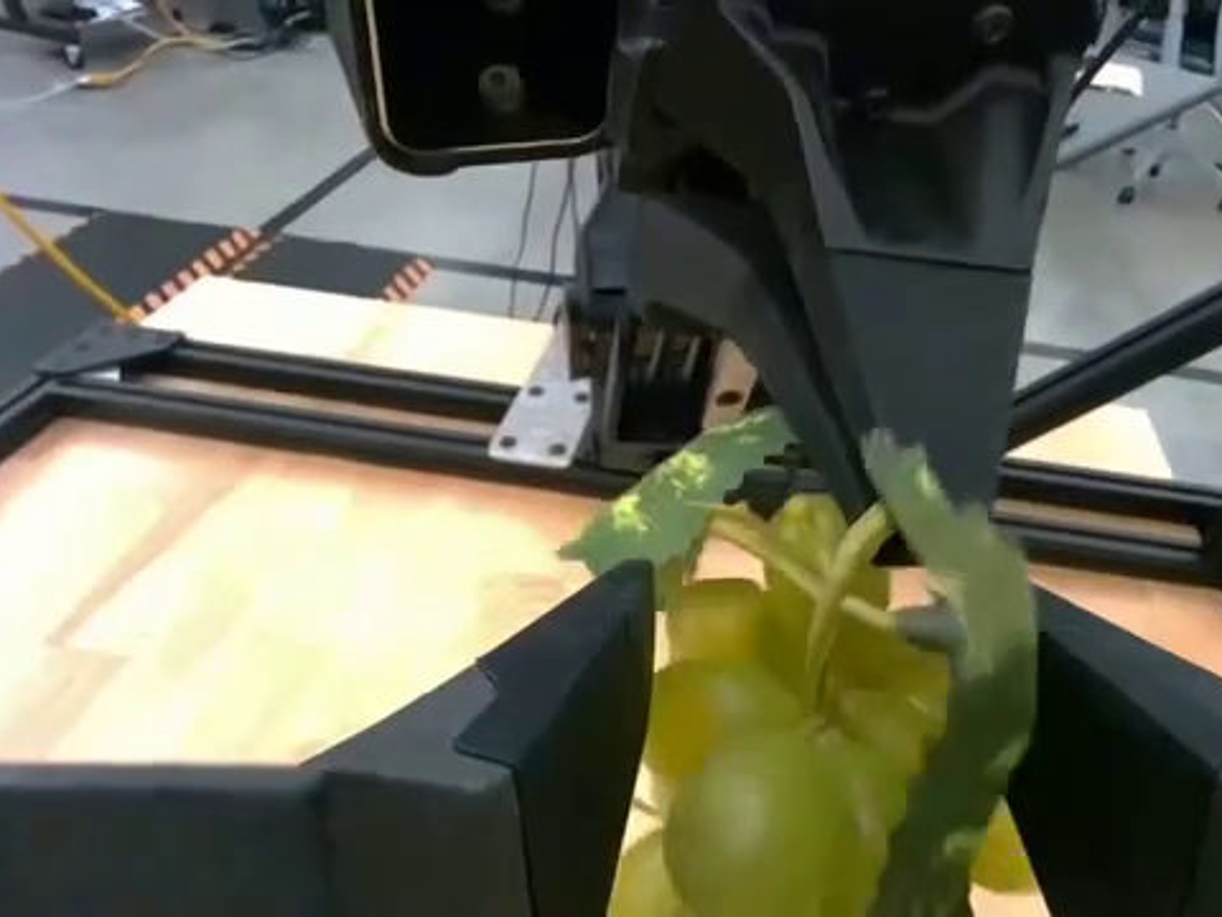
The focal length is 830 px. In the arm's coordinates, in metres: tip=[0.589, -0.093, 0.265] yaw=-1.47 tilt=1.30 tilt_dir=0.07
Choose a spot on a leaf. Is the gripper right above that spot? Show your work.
Leaf: pixel (978, 689)
Going straight down, the gripper lands at: (806, 610)
Error right in the image ≈ 0.012 m
Error up in the image ≈ -0.025 m
Image right, in the arm's axes = (cos(yaw), sin(yaw)) = (cos(-1.47), sin(-1.47)) = (0.101, -0.995)
Image up, in the arm's axes = (-sin(yaw), cos(yaw)) = (0.995, 0.101)
Move = error right × image right + error up × image up = 0.012 × (0.101, -0.995) + (-0.025) × (0.995, 0.101) = (-0.024, -0.014) m
Target = tip + move = (0.589, -0.093) + (-0.024, -0.014) = (0.565, -0.107) m
Distance to move = √((-0.024)² + (-0.014)²) = 0.028 m
Lined up (within 0.02 m)? 0.028 ≥ 0.02, so no
